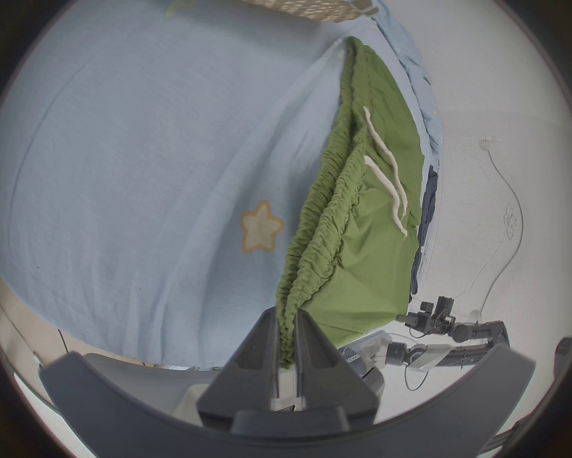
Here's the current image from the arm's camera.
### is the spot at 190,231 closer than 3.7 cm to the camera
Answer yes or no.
No.

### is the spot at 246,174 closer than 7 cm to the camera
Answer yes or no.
No.

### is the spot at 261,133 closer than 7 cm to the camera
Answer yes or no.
No.

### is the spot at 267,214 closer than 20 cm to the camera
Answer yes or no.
Yes.

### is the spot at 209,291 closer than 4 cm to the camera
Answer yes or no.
No.

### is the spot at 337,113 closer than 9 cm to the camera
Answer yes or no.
No.

